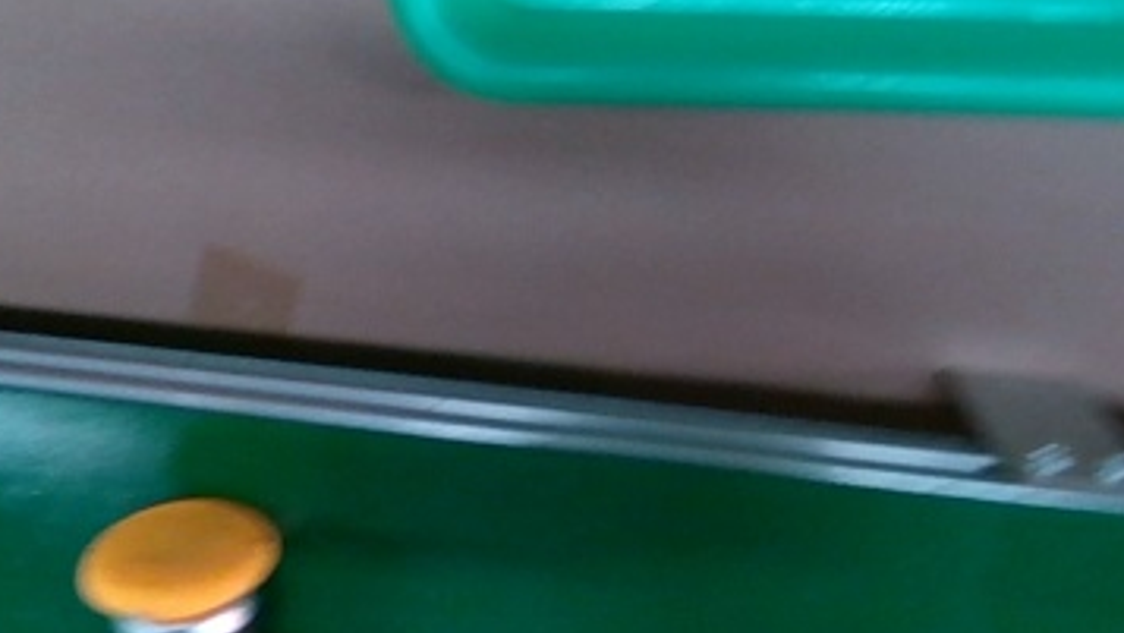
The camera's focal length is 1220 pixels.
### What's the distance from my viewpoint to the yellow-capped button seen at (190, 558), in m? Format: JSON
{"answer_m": 0.265}

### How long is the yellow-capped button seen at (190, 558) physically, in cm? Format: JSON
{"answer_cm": 4.2}

